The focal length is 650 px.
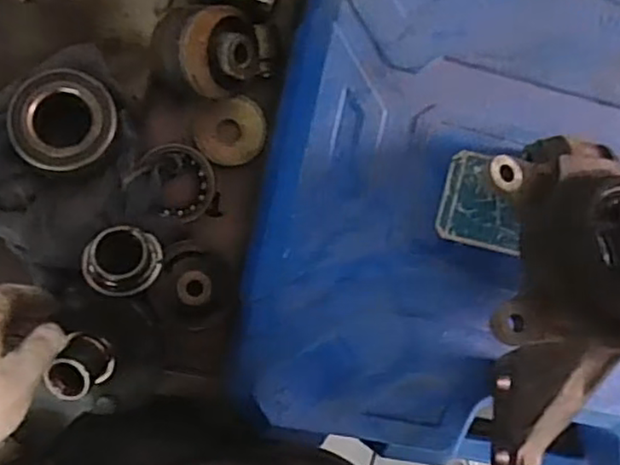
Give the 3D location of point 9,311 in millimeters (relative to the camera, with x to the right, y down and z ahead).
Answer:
(-212, 56, 445)

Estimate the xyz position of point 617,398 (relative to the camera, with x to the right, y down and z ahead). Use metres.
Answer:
(0.246, 0.134, 0.530)

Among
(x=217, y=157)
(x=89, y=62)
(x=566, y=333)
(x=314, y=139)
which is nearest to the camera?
(x=566, y=333)

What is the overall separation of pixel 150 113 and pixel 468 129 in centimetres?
27.4

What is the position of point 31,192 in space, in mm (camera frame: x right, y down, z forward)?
(-223, -32, 509)

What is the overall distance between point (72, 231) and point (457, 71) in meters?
0.321

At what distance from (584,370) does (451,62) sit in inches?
9.40

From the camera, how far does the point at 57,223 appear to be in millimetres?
504

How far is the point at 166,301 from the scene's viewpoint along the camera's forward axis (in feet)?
1.741

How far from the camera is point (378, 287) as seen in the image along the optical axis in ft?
1.587

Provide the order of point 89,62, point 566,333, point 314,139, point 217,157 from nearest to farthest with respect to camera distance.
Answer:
point 566,333
point 314,139
point 89,62
point 217,157

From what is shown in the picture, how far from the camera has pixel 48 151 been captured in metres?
0.491

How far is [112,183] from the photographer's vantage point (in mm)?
520

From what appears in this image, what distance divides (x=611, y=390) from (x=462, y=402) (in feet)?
0.411

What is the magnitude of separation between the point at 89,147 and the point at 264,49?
6.98 inches

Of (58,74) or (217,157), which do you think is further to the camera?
(217,157)

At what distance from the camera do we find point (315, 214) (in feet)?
1.543

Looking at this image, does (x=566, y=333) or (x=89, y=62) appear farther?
(x=89, y=62)

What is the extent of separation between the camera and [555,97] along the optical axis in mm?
516

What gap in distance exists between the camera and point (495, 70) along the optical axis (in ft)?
1.663

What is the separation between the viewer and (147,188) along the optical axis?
53.6 centimetres

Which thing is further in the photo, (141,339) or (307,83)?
(141,339)

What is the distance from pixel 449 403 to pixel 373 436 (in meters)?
0.067
